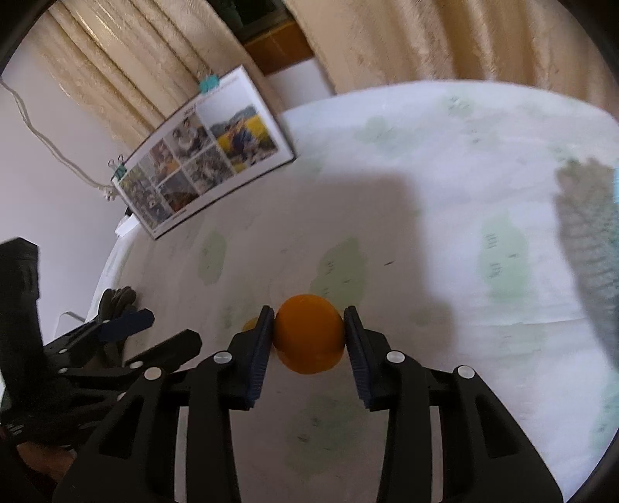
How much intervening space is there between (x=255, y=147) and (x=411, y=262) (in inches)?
9.00

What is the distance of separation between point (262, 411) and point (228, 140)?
29.3cm

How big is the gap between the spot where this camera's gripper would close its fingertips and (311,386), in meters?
0.051

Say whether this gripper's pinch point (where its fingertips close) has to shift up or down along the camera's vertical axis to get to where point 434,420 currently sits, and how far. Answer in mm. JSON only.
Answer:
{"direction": "down", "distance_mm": 56}

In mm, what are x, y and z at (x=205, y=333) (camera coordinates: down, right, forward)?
(75, -95, 201)

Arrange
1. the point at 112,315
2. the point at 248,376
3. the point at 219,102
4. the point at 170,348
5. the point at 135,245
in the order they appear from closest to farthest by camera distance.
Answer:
the point at 248,376
the point at 170,348
the point at 219,102
the point at 112,315
the point at 135,245

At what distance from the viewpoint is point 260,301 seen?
193 mm

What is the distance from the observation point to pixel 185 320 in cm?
22.3

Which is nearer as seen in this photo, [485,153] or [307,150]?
[485,153]

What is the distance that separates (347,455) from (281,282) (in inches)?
5.53

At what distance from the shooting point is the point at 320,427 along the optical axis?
0.120 meters

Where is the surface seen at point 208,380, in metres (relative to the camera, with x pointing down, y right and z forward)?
(0.040, -0.031, 0.062)

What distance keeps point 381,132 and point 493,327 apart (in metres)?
0.227

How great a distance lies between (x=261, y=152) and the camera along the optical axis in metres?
0.276

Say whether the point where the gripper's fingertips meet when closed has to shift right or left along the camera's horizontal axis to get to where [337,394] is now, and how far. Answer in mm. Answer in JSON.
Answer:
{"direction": "right", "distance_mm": 18}

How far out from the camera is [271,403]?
142 millimetres

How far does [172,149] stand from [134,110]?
0.609 m

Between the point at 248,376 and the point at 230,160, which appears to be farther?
the point at 230,160

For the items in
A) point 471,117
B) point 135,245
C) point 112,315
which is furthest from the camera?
point 135,245

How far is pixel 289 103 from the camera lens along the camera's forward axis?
0.579 meters

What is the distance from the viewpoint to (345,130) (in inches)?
10.56

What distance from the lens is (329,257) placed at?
18.5 cm

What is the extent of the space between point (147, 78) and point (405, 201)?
726mm

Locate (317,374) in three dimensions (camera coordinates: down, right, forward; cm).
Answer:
(7.9, 0.7, 14.1)

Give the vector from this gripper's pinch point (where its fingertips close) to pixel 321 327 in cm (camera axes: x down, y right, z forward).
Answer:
(-0.3, 0.6, -2.4)

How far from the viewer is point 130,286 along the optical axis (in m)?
0.332

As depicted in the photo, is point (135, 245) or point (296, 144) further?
point (135, 245)
